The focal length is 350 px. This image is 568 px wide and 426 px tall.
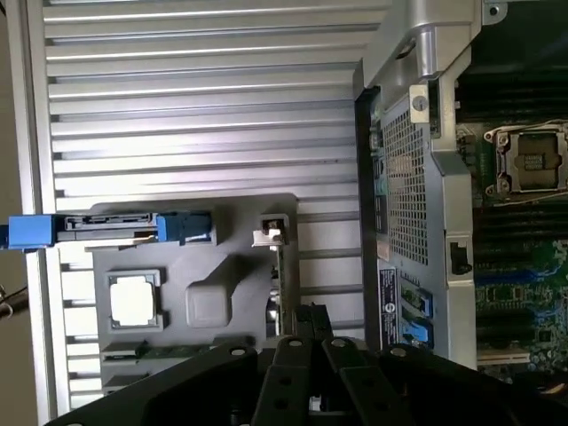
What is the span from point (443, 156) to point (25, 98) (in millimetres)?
411

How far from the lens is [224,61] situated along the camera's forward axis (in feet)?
1.207

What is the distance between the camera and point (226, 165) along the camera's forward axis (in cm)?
37.1

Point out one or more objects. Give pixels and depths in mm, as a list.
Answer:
- CPU chip [133, 297]: 353 mm

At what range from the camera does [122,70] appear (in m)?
0.369

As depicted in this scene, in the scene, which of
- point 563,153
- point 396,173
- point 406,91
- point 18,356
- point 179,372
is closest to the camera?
point 179,372

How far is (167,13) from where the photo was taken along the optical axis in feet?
1.200

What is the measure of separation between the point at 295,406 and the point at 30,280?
408 mm

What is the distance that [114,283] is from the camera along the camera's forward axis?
1.166 feet

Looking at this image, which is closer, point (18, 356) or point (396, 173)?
point (396, 173)

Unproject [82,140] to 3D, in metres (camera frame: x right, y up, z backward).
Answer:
(-0.215, 0.082, -0.370)

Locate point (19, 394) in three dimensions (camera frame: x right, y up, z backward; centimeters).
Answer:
(-94.3, -63.6, -123.8)

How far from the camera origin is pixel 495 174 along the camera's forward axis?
0.352m

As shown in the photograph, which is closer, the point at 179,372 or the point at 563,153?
the point at 179,372

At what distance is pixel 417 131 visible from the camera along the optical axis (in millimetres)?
239

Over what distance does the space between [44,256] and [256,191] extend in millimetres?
244

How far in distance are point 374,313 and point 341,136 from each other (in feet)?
0.620

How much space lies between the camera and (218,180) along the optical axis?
14.64 inches
